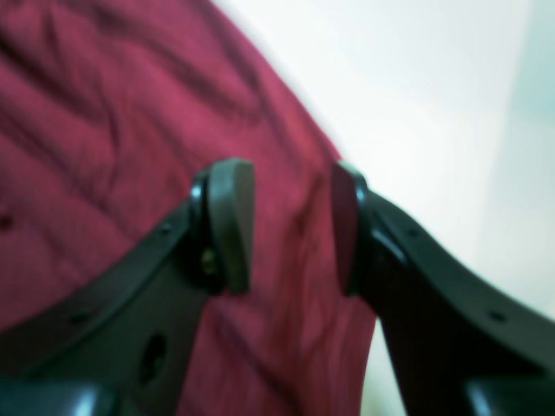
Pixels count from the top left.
the spot at pixel (71, 137) camera distance = 18.4 cm
measured distance the spot at pixel (545, 297) to the spot at pixel (230, 307) = 23.8 cm
the spot at pixel (272, 55) depth value = 21.0 cm
the spot at pixel (545, 297) depth (from camera) = 23.2 cm
the spot at pixel (435, 37) depth value = 23.9 cm
the spot at pixel (272, 55) to the spot at pixel (83, 74) dist = 11.4 cm
the spot at pixel (83, 74) camera depth = 18.8 cm
